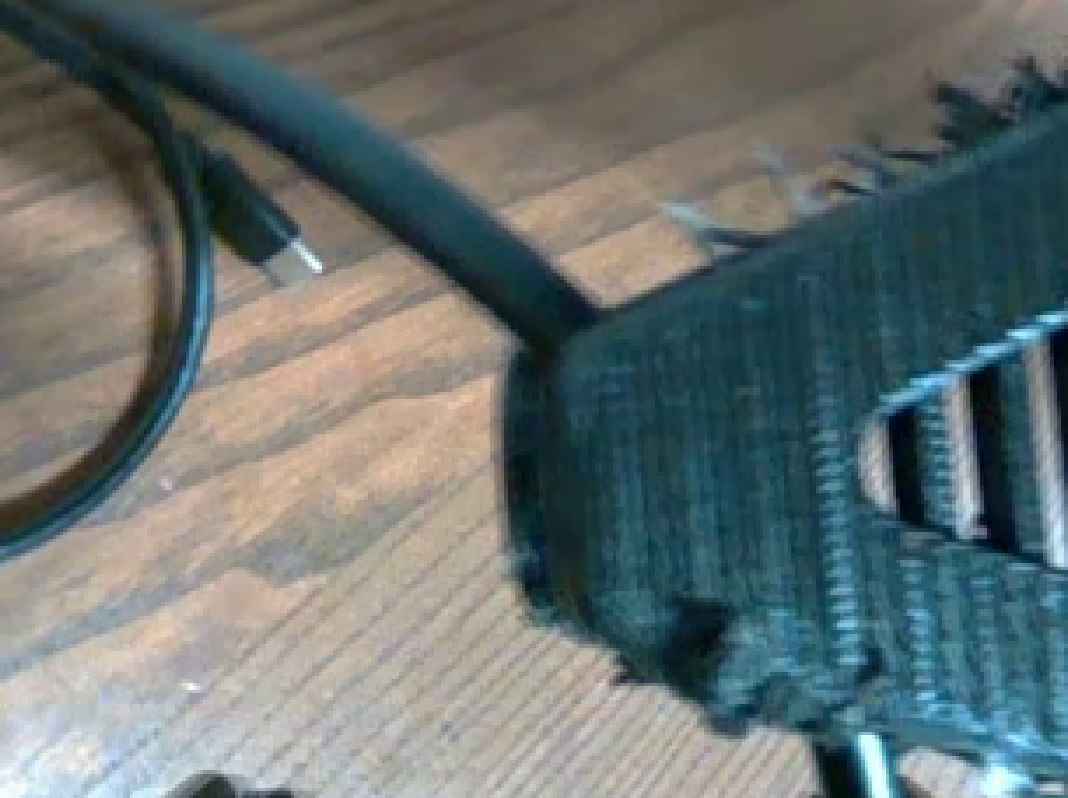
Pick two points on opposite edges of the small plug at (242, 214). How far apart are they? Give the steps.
Real size ≈ 2.5 cm
Edge pixels: (200, 171), (306, 278)
Size in pixels = sqrt((306 - 200)^2 + (278 - 171)^2) = 151 px
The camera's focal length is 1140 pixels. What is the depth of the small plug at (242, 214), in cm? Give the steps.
Depth = focal length * real size / size in pixels = 1140 * 2.5 / 151 = 18.9 cm
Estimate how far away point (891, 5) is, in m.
0.354
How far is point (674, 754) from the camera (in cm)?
24.0
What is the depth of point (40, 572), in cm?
16.3
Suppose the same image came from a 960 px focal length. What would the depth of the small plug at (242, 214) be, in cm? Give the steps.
Depth = focal length * real size / size in pixels = 960 * 2.5 / 151 = 15.9 cm
